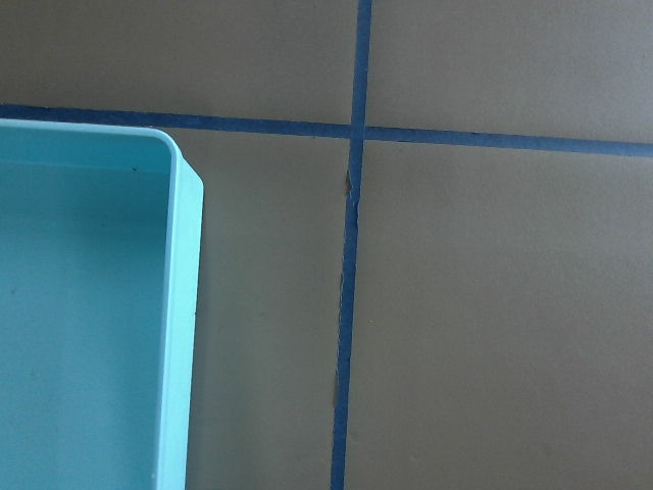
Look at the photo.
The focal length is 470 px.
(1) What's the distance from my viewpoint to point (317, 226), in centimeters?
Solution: approximately 35.5 cm
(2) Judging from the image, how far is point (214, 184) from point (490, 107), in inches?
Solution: approximately 8.5 in
